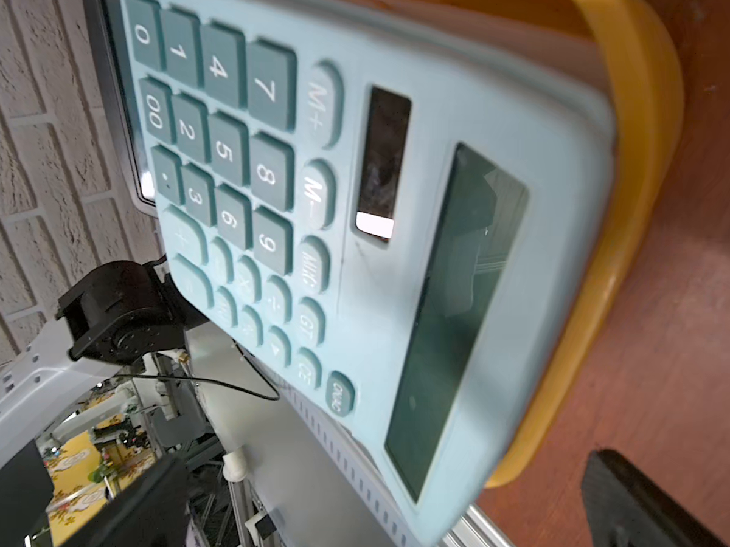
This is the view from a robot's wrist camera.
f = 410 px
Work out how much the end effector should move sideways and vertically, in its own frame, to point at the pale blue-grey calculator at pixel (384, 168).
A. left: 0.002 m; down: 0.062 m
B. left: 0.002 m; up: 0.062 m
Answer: B
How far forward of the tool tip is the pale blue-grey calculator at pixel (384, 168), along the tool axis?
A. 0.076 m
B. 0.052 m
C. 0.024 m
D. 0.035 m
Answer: C
